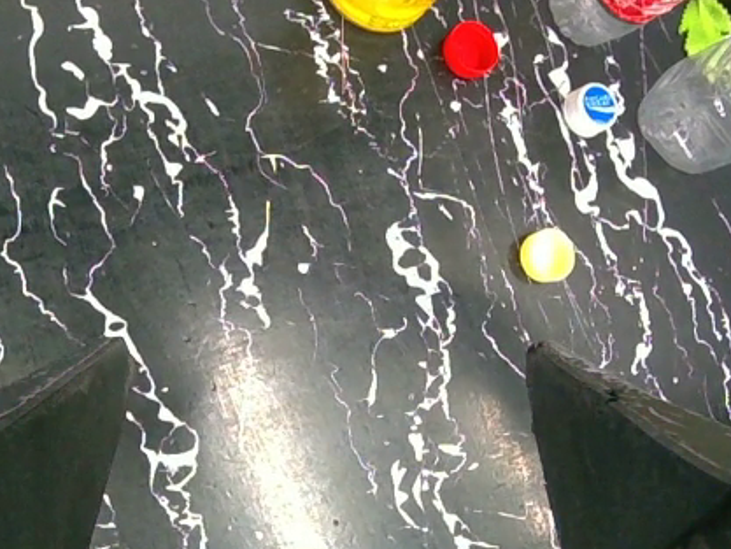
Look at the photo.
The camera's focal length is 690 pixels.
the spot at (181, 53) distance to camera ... 34.7cm.
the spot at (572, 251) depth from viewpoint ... 40.5cm.
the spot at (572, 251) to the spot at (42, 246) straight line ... 28.7cm.
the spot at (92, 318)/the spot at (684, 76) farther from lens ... The spot at (684, 76).
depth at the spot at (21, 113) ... 31.4cm.
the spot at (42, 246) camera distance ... 31.0cm.
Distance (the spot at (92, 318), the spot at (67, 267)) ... 2.6cm.
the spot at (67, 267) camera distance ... 31.3cm.
